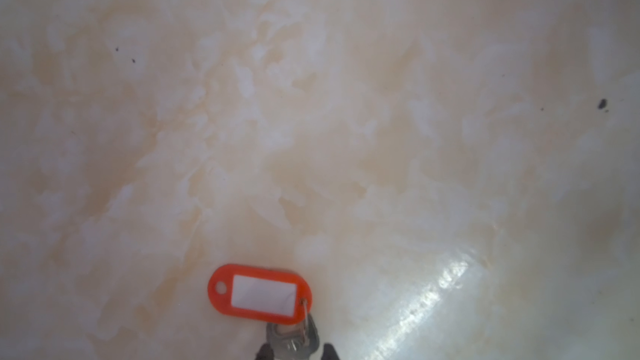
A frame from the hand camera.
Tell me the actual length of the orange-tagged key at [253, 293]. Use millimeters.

About 49 millimeters.

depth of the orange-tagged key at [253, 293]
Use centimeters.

That's 11.9 centimeters.

